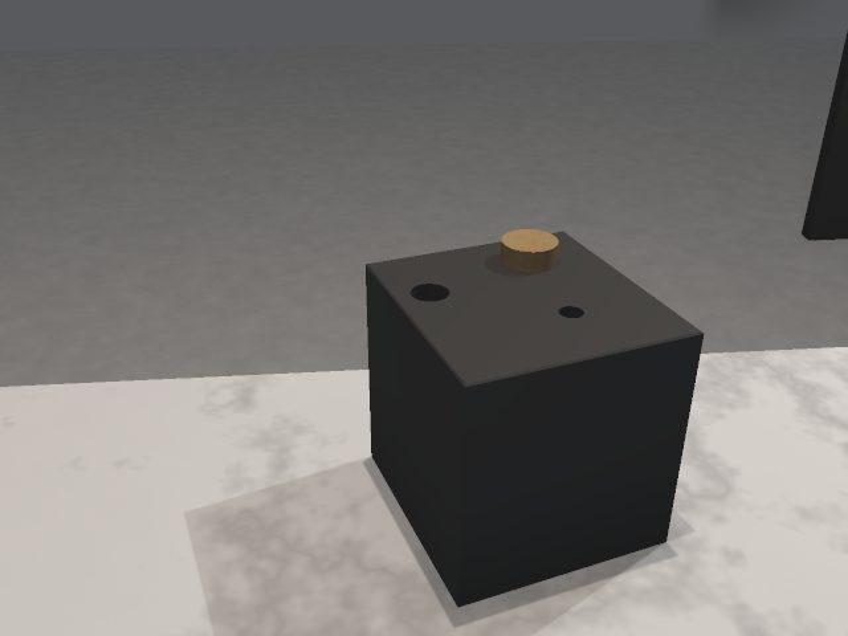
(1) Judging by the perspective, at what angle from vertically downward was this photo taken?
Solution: 61°
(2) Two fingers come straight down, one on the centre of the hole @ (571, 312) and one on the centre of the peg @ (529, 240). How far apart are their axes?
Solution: 3.3 centimeters
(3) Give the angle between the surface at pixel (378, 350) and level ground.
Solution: 90°
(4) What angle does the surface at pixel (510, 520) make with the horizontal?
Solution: 90°
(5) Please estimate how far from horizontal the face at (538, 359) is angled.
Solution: 0°
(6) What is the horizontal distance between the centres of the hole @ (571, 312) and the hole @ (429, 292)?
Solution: 3.9 centimeters
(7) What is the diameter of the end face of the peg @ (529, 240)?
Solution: 1.7 centimeters
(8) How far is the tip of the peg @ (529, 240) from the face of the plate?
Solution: 0.7 centimeters
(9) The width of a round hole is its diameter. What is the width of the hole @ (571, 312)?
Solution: 0.7 centimeters
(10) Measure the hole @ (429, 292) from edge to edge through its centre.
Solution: 1.1 centimeters
